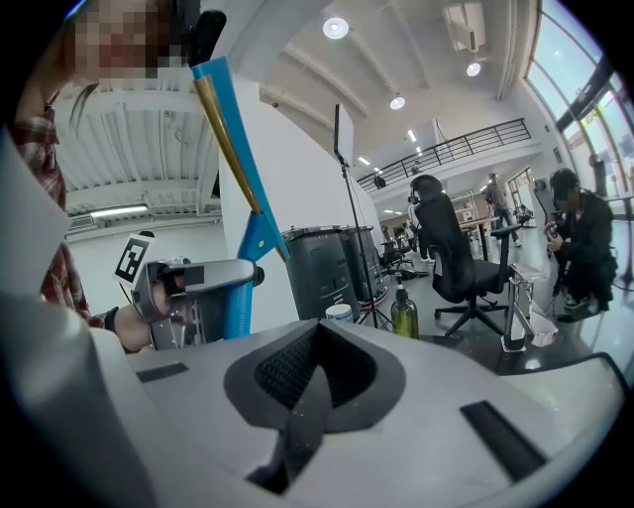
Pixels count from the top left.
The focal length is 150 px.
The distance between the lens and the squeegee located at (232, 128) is 7 centimetres.
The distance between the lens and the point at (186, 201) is 273 centimetres.
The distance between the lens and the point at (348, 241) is 174 centimetres.
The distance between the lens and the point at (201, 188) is 219 centimetres.
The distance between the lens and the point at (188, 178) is 209 centimetres.
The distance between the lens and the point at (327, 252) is 124 centimetres.
